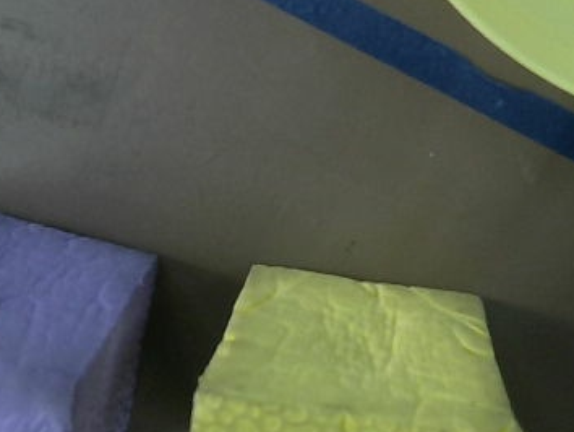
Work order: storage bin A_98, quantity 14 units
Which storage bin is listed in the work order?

A_98

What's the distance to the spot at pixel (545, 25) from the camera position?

Roughly 6.1 in.

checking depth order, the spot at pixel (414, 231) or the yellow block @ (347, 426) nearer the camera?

The yellow block @ (347, 426).

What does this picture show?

A purple block and a yellow block sit on a grey-brown surface, with a blue strip and part of a yellow-green round-edged object at the upper right.

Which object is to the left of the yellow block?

The purple block

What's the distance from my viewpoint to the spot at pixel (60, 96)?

Roughly 7.2 in.

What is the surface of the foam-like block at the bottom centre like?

Its surface is wrinkled and creased, with a bumpy texture on the front side.

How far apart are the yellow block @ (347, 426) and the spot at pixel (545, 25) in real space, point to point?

Roughly 3.6 in.

